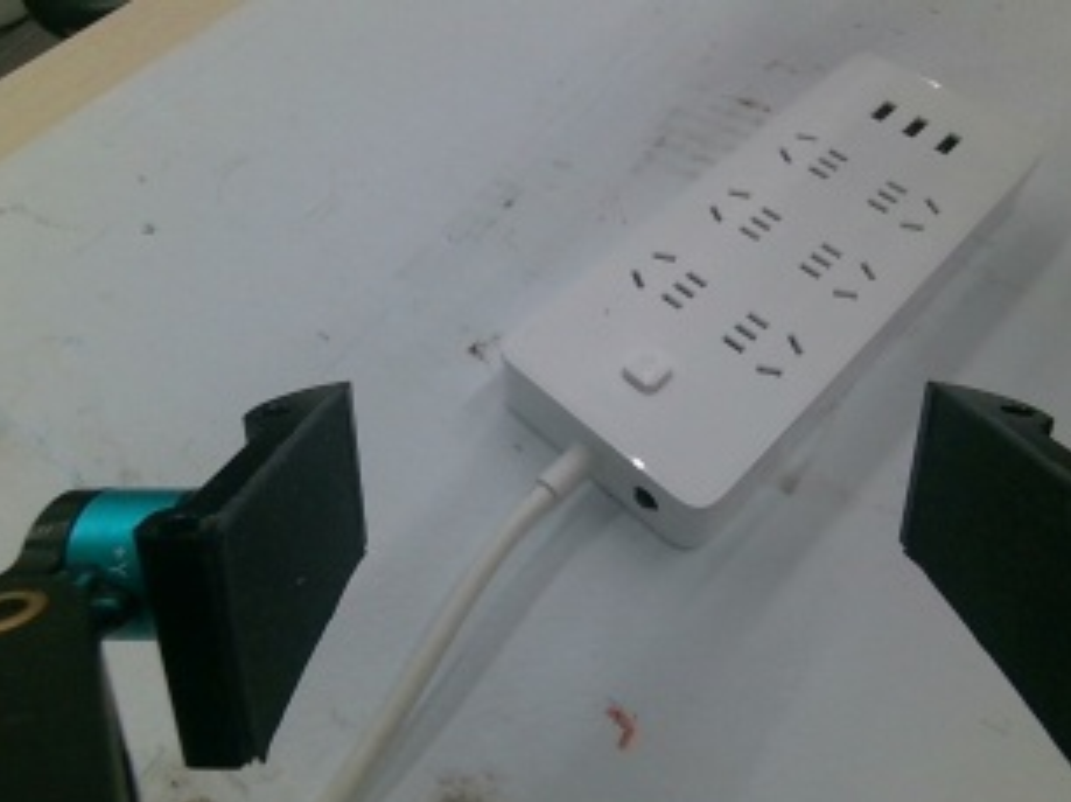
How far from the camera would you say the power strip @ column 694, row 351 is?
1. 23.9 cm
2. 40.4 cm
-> 1. 23.9 cm
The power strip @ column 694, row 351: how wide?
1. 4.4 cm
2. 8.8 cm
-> 2. 8.8 cm
